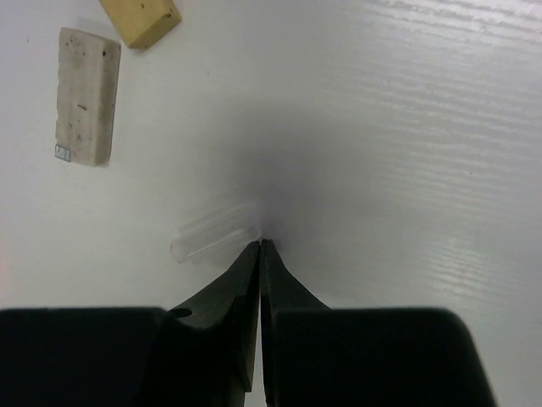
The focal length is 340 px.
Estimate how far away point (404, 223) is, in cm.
13.4
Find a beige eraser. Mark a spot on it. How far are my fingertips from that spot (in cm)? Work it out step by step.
Where the fingertips would meet: pixel (260, 249), depth ≈ 14.9 cm
Beige eraser: pixel (89, 58), depth ≈ 13.2 cm
Ahead = object depth - fingertip depth = 13.2 - 14.9 = -1.7 cm
Right of the fingertips ≈ -6.8 cm
Down from the fingertips ≈ -7.8 cm
Distance = sqrt(ahead^2 + right^2 + down^2) = sqrt((-1.7)^2 + (-6.8)^2 + (-7.8)^2) = 10.5 cm
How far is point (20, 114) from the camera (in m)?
0.161
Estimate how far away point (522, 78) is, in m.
0.110
